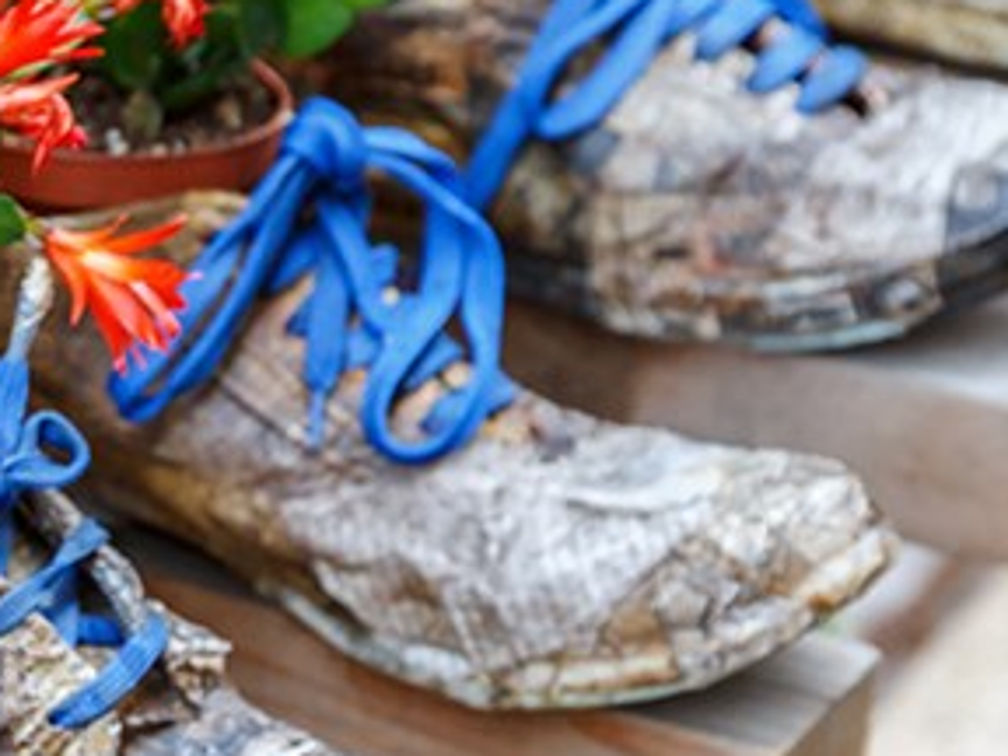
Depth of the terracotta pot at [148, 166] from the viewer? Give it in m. 1.5 meters
